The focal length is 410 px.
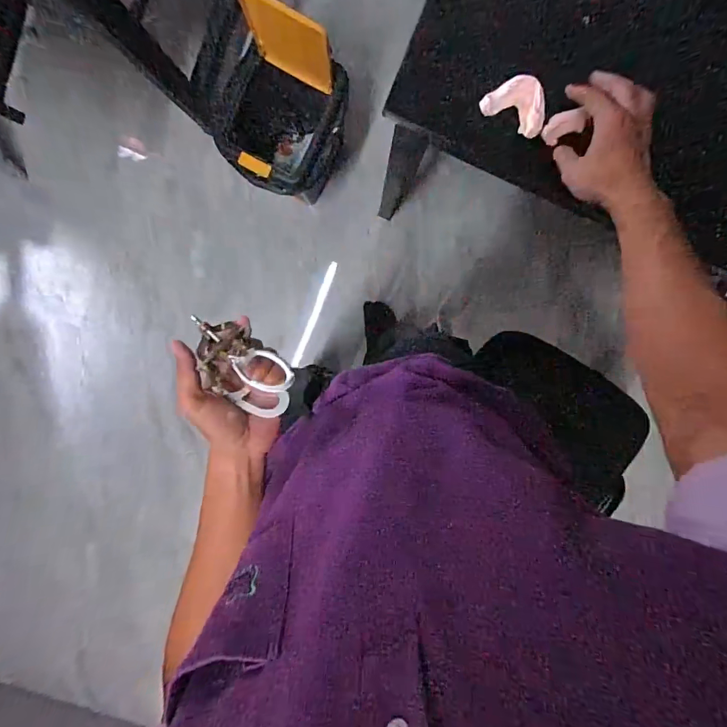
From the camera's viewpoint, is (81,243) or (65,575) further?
(65,575)

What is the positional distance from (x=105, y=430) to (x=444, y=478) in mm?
1465

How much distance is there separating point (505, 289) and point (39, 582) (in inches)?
75.35

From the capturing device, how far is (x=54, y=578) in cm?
151.2

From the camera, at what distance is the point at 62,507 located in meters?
1.484

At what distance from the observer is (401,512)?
333mm

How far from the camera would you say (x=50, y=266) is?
1.278 m

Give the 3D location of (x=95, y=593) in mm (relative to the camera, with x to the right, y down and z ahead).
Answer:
(-1000, 858, 1561)

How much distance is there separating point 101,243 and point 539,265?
137.5cm

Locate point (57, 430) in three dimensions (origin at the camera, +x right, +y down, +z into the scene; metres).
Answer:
(-1.022, 0.222, 1.386)

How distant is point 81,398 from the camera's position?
1374mm

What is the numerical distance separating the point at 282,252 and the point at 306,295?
159 millimetres

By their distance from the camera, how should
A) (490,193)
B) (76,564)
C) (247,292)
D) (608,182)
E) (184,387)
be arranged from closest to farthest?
(184,387) < (608,182) < (490,193) < (247,292) < (76,564)

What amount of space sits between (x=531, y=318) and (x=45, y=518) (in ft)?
5.880

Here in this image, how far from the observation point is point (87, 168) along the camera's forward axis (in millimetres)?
1238

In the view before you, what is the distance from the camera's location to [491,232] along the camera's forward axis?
4.136 feet

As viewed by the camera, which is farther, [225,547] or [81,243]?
[81,243]

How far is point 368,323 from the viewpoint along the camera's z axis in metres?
1.319

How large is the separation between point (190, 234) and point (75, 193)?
1.144 ft

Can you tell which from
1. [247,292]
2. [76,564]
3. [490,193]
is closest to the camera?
[490,193]

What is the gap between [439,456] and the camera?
1.206ft

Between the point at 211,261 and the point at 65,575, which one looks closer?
the point at 211,261

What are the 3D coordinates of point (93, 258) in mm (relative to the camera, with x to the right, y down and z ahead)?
(-860, -338, 1314)
